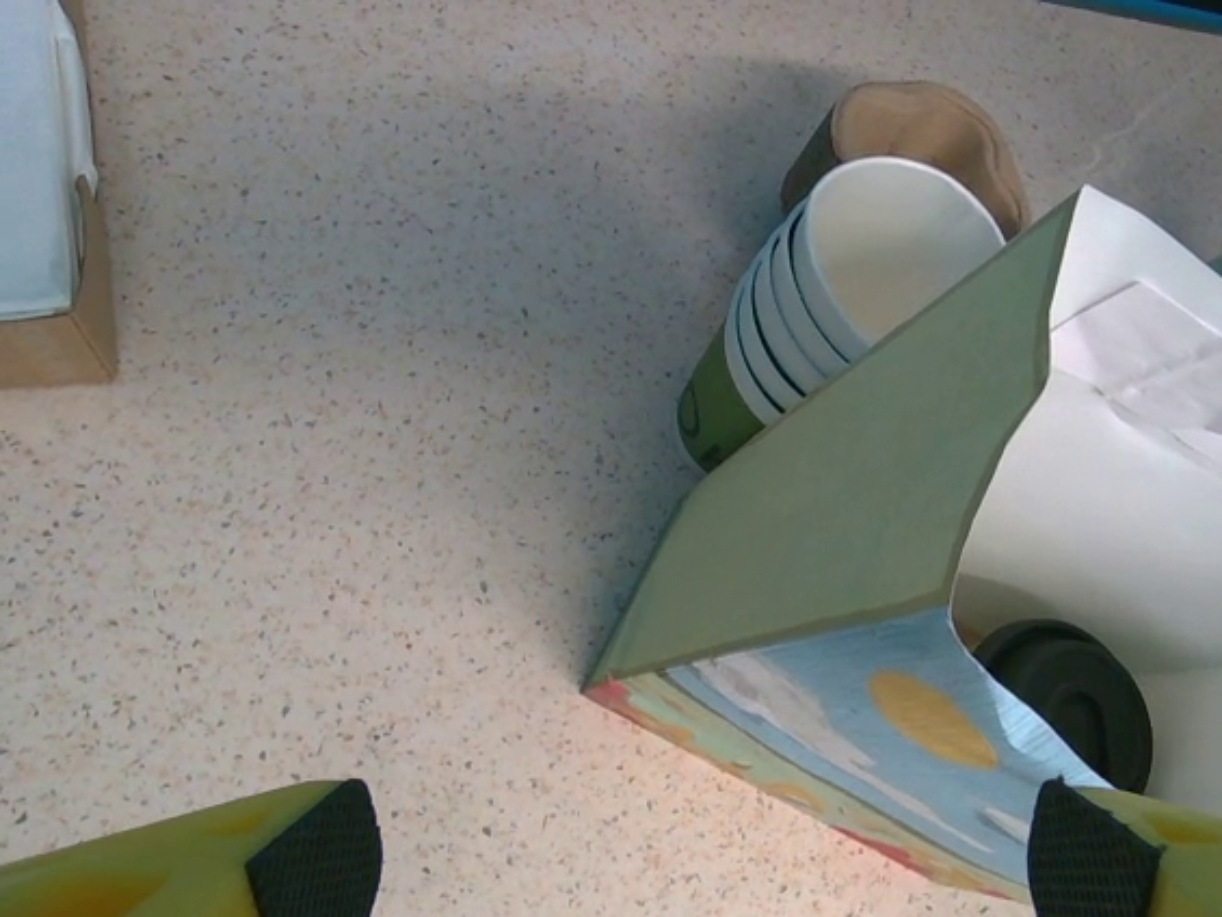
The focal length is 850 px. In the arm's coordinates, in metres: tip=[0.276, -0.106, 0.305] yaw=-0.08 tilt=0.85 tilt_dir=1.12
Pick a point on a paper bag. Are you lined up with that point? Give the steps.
Paper bag: at (948, 453)
Going straight down, the gripper lands at: (438, 792)
Offset right in the picture ≈ 0.073 m
Offset up in the picture ≈ 0.071 m
Picture right, in the arm's axes = (cos(yaw), sin(yaw)) = (cos(-0.08), sin(-0.08)) = (0.997, -0.080)
Picture up, in the arm's axes = (-sin(yaw), cos(yaw)) = (0.080, 0.997)
Move = offset right × picture right + offset up × picture up = 0.073 × (0.997, -0.080) + 0.071 × (0.080, 0.997) = (0.078, 0.065) m
New position = tip + move = (0.276, -0.106) + (0.078, 0.065) = (0.354, -0.041) m
Distance to move = √(0.078² + 0.065²) = 0.102 m
Lined up (within 0.02 m)? 0.102 ≥ 0.02, so no
